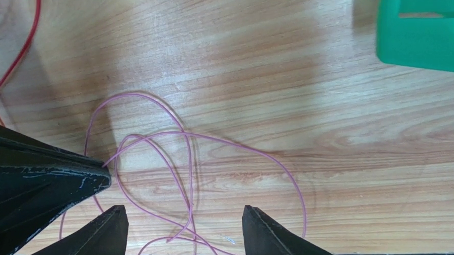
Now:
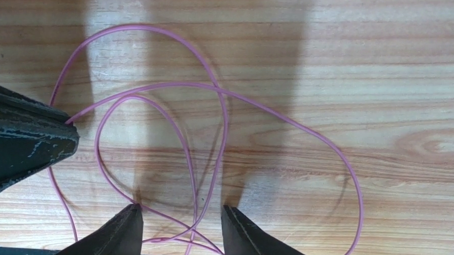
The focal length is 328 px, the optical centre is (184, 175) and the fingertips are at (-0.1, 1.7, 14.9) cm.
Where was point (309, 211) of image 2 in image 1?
[274, 206]
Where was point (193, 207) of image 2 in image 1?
[187, 211]
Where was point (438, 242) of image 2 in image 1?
[398, 224]
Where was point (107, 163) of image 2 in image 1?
[125, 183]
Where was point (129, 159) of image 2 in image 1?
[138, 179]
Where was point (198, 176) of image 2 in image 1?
[184, 186]
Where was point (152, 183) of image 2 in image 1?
[156, 195]
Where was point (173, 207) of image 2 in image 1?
[174, 212]
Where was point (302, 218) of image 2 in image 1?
[271, 212]
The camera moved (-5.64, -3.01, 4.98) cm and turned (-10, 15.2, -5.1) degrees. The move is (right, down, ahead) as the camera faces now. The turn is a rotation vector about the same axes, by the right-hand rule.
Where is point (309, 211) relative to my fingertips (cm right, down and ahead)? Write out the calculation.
Same point in image 1: (274, 206)
Lens distortion: small
Corrected for the turn = (274, 206) rotated by (10, -15.2, 5.1) degrees = (184, 152)
Shift in x = 184 − 309 = -125 px
Pixels from centre = 184 − 184 = 0 px
Depth = (focal length × move right − pixels from centre × move ahead) ÷ shift = (328 × (-5.64) − 0 × 4.98) ÷ (-125) = (-1849.92 − 0) ÷ (-125) = -1849.92 ÷ (-125) = 14.8 cm
Right of the camera = (x − centre x) × depth ÷ focal length = (309 − 184) × 14.8 ÷ 328 = 5.6 cm
Down from the camera = (y − centre y) × depth ÷ focal length = (211 − 175) × 14.8 ÷ 328 = 1.6 cm
From the fingertips = (right, down, depth) − fingertips = (5.6, 1.6, 14.8) − (-0.1, 1.7, 14.9) = (5.7, -0.1, -0.1) cm
Between the fingers? no
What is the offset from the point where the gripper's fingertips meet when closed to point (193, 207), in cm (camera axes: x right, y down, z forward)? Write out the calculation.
Same point in image 1: (187, 211)
Lens distortion: small
Corrected for the turn = (187, 211) rotated by (10, -15.2, 5.1) degrees = (97, 150)
Shift in x = 97 − 193 = -96 px
Pixels from centre = 97 − 184 = -87 px
Depth = (focal length × move right − pixels from centre × move ahead) ÷ shift = (328 × (-5.64) − (-87) × 4.98) ÷ (-96) = (-1849.92 − (-433.26)) ÷ (-96) = -1416.66 ÷ (-96) = 14.8 cm
Right of the camera = (x − centre x) × depth ÷ focal length = (193 − 184) × 14.8 ÷ 328 = 0.4 cm
Down from the camera = (y − centre y) × depth ÷ focal length = (207 − 175) × 14.8 ÷ 328 = 1.4 cm
From the fingertips = (right, down, depth) − fingertips = (0.4, 1.4, 14.8) − (-0.1, 1.7, 14.9) = (0.5, -0.3, -0.1) cm
Between the fingers? yes
